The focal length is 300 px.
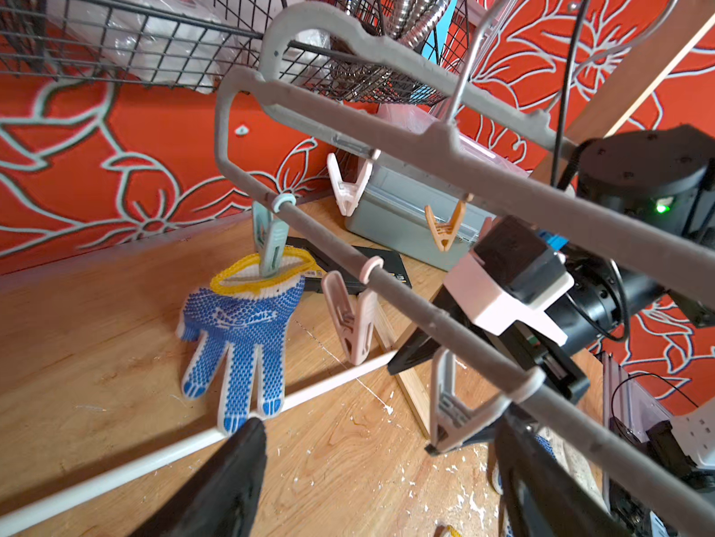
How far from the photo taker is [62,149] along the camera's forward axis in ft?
1.013

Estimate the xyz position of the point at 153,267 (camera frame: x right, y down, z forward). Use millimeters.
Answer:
(-258, -2, 404)

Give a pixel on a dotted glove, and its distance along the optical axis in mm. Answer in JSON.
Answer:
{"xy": [242, 326], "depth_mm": 294}

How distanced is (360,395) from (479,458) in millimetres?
197

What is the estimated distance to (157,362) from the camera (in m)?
0.342

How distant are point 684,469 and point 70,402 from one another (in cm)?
78.5

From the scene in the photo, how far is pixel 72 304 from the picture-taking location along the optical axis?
13.47 inches

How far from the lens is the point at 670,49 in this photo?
171 millimetres

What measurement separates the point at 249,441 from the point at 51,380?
0.333m

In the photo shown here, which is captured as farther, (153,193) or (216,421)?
(153,193)

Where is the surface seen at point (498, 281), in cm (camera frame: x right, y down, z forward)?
(6.4, 0.5, 13.2)

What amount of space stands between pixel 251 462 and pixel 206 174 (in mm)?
438

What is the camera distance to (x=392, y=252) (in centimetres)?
59.5

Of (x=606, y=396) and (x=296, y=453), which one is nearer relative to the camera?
(x=296, y=453)

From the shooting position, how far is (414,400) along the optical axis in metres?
0.427

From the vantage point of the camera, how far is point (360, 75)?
0.909 feet

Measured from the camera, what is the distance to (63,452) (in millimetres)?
277

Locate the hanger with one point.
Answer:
(413,300)

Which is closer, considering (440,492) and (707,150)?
(707,150)
